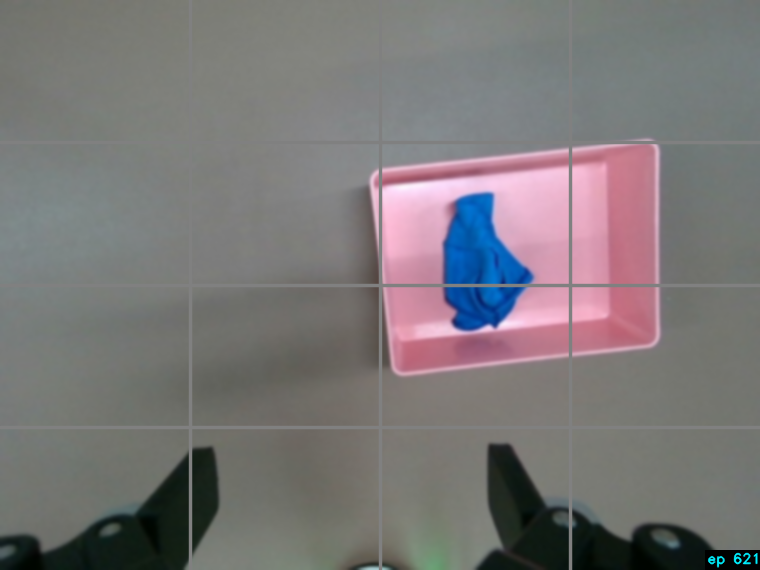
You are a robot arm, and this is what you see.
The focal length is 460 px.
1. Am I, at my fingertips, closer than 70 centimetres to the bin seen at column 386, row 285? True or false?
true
